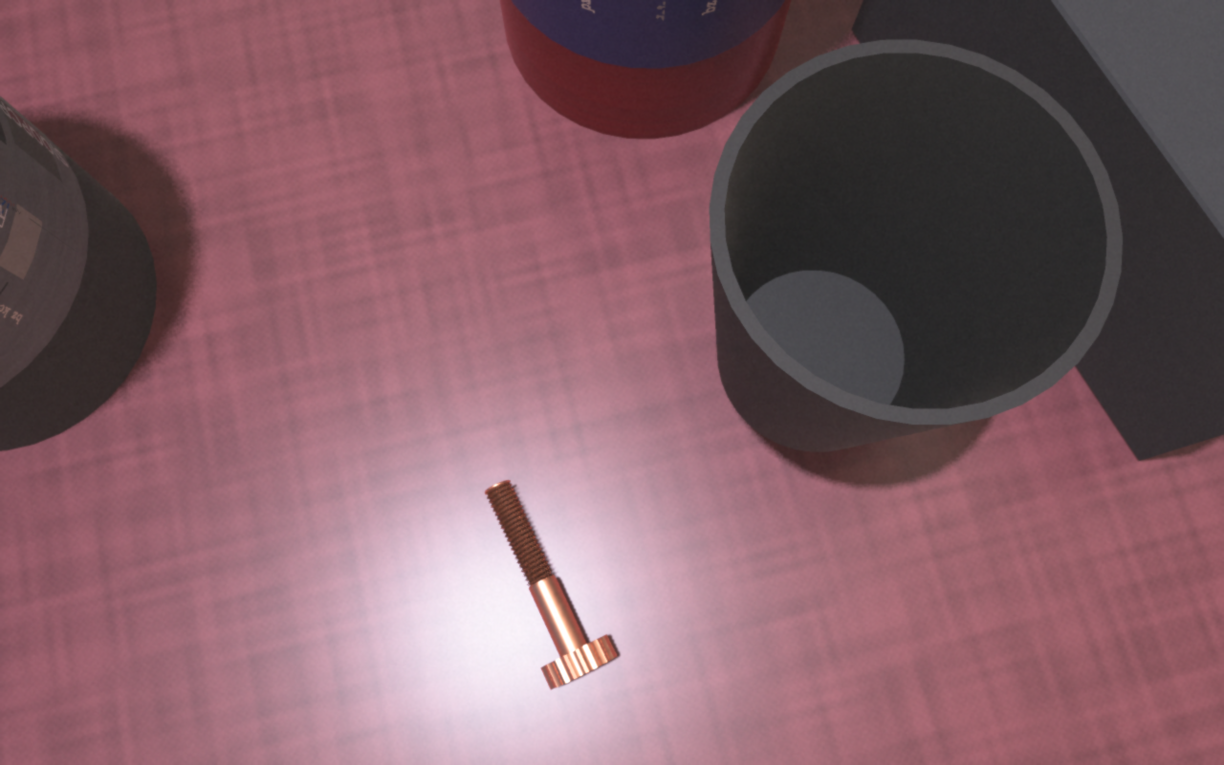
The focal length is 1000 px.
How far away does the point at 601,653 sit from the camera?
0.254m

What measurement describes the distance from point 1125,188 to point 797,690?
0.150 meters

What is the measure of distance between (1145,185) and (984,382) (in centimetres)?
6.1

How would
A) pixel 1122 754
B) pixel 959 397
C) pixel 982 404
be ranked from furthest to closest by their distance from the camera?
pixel 1122 754
pixel 959 397
pixel 982 404

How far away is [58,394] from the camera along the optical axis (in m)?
0.266

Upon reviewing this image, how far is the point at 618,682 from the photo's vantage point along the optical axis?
0.268m

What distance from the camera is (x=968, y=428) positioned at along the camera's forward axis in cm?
28.5

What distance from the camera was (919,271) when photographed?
266 mm

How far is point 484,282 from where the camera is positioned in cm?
29.5

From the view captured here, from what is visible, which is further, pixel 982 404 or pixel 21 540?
pixel 21 540

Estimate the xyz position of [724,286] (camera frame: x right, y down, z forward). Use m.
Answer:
(0.021, -0.018, 0.191)

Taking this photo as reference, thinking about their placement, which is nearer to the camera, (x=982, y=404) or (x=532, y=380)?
(x=982, y=404)

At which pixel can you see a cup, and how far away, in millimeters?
(905, 246), 264 millimeters

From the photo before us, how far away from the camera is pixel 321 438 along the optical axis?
283mm

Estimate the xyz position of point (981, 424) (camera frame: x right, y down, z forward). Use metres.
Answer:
(0.105, 0.012, 0.285)

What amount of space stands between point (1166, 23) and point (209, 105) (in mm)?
262

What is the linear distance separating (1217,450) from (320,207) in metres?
0.270

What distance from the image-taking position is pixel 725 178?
7.72 inches
